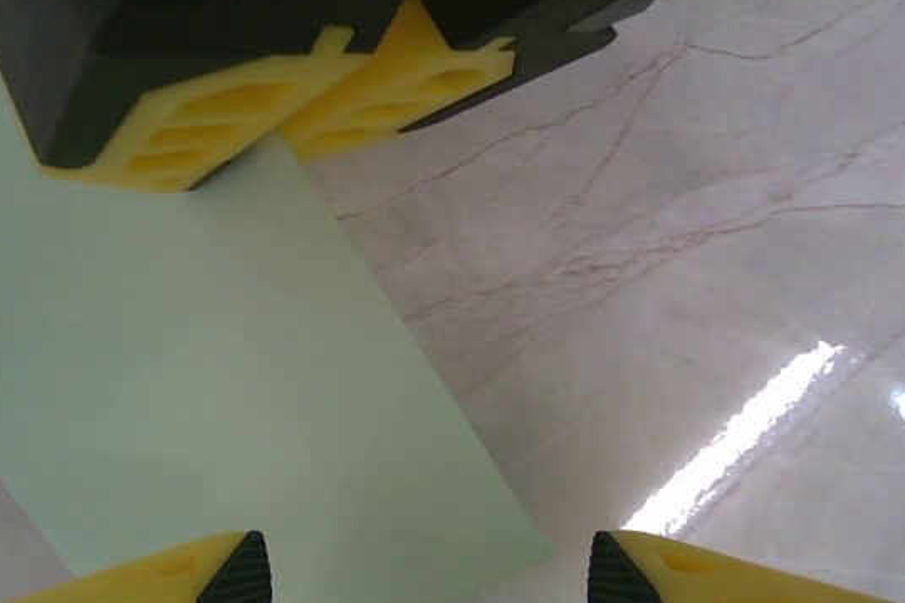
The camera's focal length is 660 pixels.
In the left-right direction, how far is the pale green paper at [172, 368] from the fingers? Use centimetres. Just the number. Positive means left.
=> 5
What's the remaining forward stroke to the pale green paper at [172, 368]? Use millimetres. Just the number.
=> 43
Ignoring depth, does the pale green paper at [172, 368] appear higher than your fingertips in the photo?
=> yes
